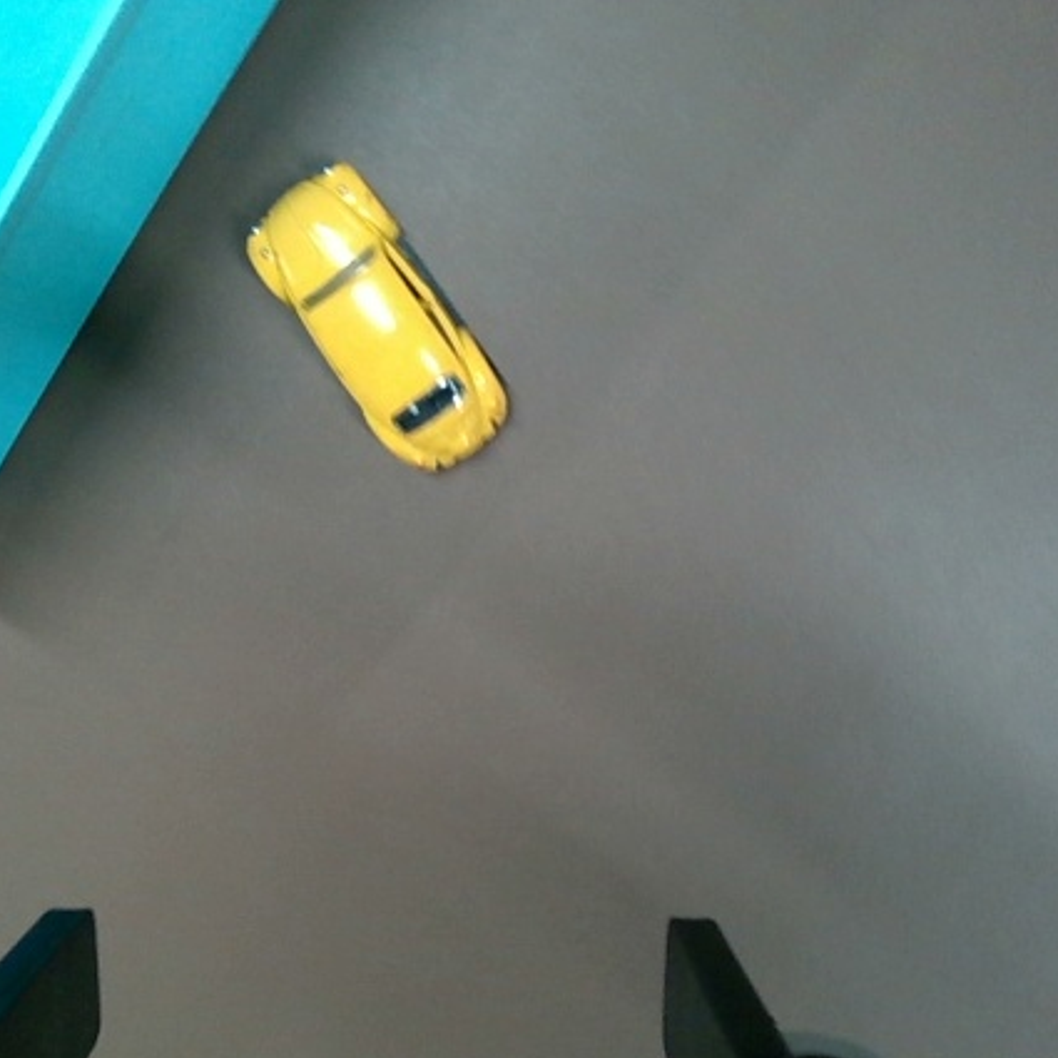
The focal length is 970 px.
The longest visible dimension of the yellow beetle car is 105 mm.
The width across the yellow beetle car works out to 42 mm.
